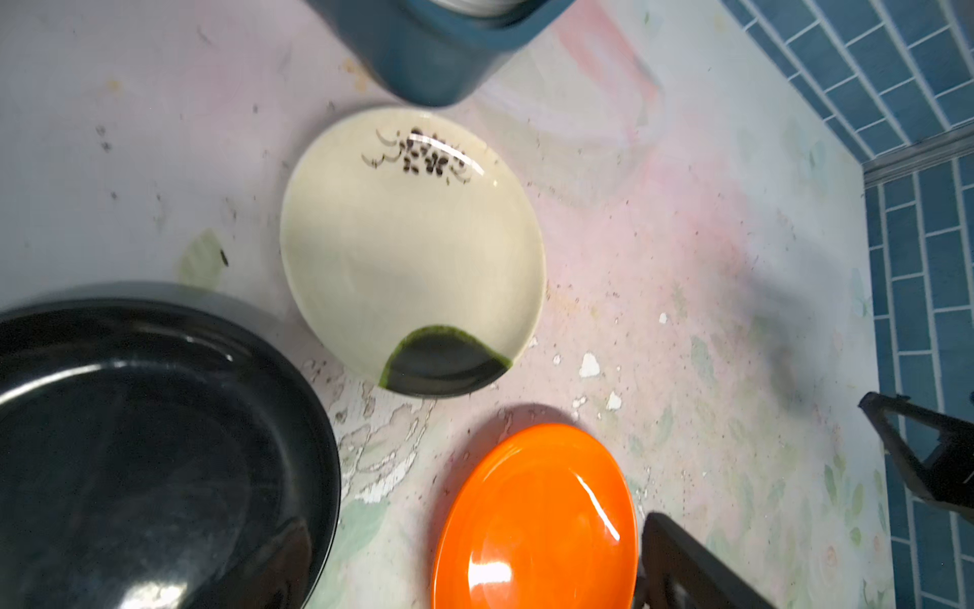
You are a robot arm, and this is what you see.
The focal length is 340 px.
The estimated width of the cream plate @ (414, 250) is 152 mm.
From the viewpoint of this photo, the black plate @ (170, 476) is 134 mm away.
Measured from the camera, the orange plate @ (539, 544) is 219 mm away.
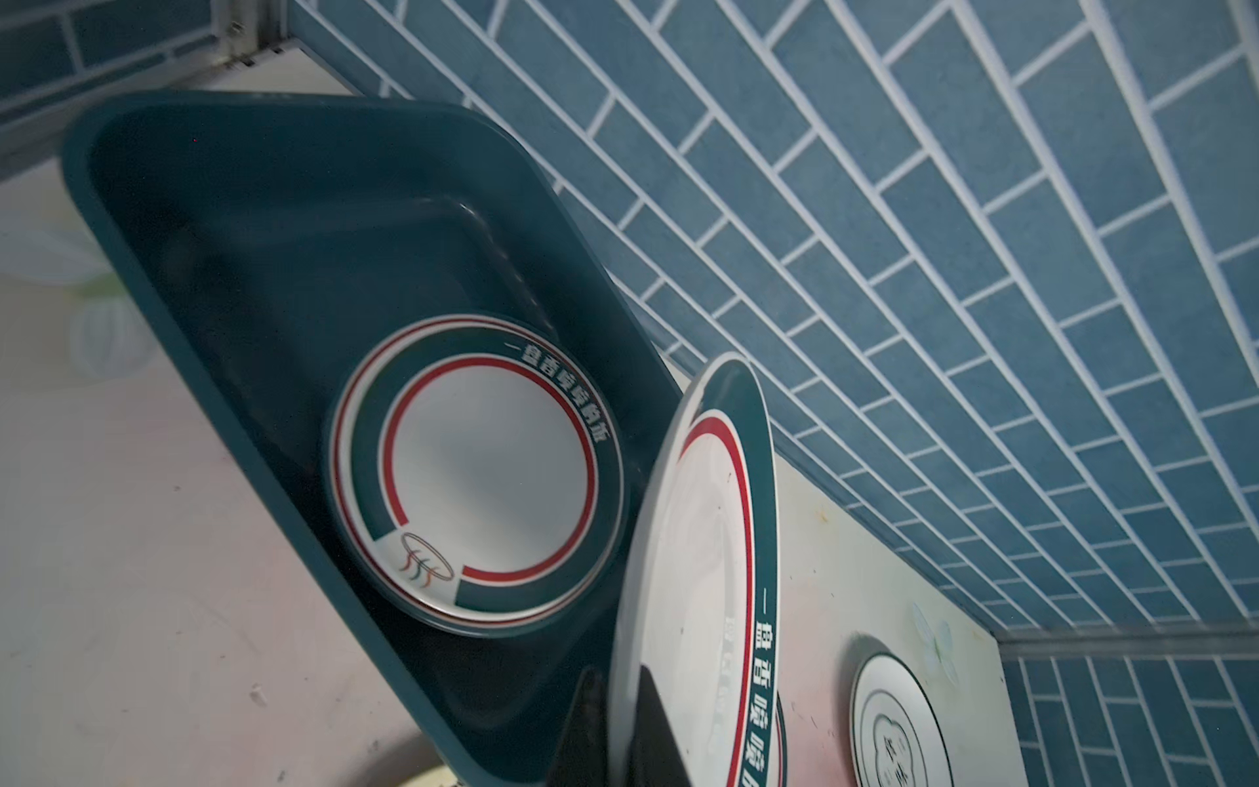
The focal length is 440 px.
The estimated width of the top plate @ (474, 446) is 187 mm.
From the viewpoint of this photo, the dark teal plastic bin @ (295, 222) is 281 mm away.
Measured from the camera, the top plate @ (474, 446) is 293 mm away.
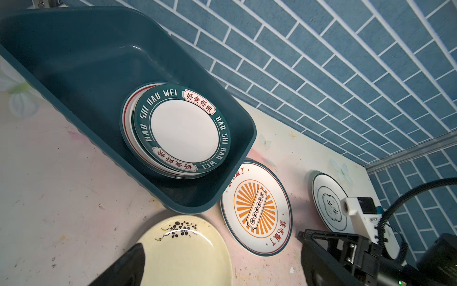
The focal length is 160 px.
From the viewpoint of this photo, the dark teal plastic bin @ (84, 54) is 296 mm away.
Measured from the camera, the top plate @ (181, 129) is 319 mm away.
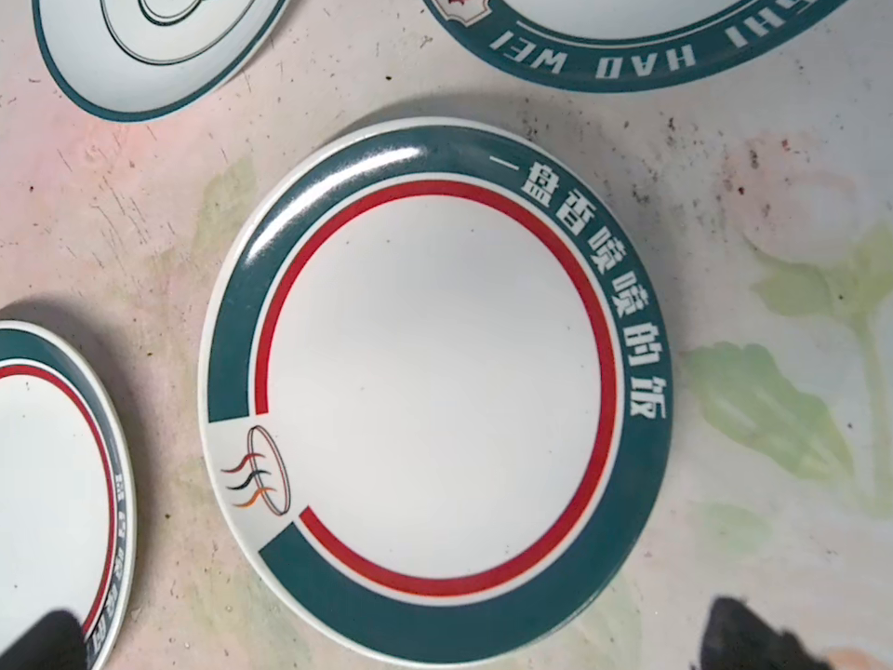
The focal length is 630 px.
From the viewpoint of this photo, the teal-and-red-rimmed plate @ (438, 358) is 245 mm away.
